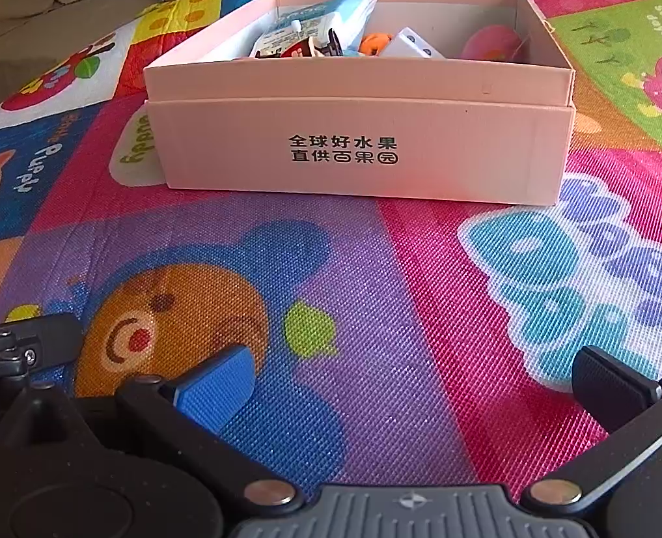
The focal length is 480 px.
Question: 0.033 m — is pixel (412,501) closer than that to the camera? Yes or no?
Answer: no

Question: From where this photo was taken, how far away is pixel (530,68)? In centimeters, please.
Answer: around 16.9 cm

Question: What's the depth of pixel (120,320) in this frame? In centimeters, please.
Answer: around 18.6 cm

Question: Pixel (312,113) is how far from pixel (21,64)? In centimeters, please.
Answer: around 146.2 cm

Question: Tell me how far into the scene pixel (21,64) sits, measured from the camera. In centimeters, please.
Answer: around 117.0 cm

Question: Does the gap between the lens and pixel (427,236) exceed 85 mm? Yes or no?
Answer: yes

